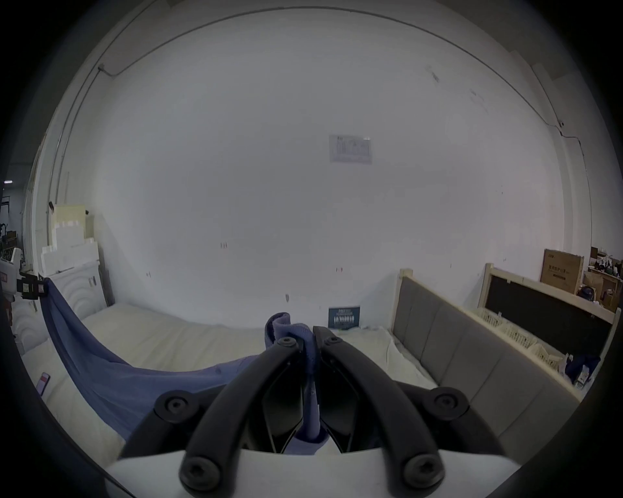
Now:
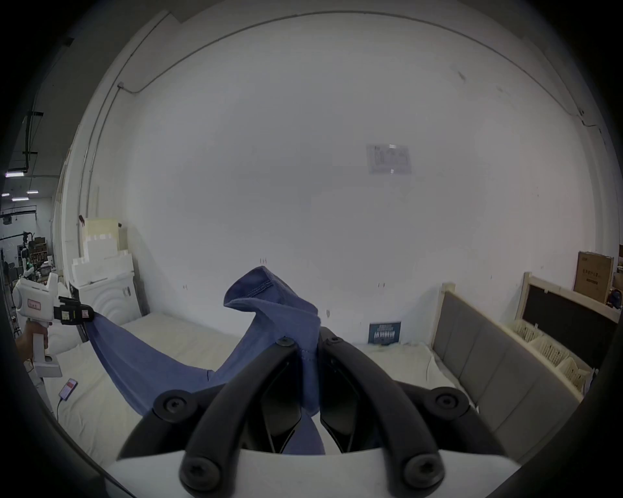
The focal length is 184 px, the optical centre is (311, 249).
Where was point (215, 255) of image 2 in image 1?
[179, 241]
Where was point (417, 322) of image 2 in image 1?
[376, 307]
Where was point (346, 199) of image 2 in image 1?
[305, 186]
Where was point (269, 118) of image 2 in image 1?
[237, 108]
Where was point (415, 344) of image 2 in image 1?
[375, 328]
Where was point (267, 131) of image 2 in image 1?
[234, 120]
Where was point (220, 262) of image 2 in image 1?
[184, 248]
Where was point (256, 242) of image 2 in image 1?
[217, 227]
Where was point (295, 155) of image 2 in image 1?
[258, 143]
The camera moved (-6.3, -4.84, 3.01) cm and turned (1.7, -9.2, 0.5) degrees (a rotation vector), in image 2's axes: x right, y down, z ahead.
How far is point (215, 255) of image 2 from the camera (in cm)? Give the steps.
Same point in image 1: (179, 241)
Lens distortion: too large to triangulate
Depth by eye ~ 102.4 cm
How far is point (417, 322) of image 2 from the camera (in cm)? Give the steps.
Same point in image 1: (376, 307)
Lens distortion: too large to triangulate
Depth by eye ~ 88.9 cm
